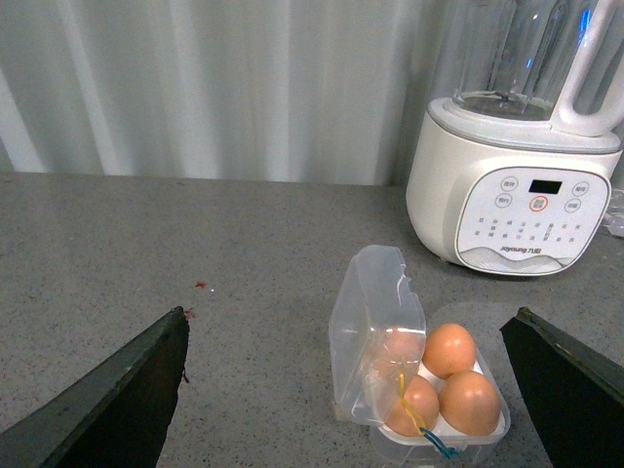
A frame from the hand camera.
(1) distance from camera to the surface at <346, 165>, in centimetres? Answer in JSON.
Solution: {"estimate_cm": 66.5}
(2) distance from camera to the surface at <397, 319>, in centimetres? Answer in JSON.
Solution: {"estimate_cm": 20.1}
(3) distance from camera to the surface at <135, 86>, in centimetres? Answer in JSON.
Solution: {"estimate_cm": 59.9}
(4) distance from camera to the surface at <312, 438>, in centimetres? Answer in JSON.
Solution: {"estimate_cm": 28.5}
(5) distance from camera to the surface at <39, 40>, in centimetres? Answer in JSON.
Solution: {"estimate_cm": 56.6}
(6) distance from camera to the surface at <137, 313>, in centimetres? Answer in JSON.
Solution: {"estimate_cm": 38.7}
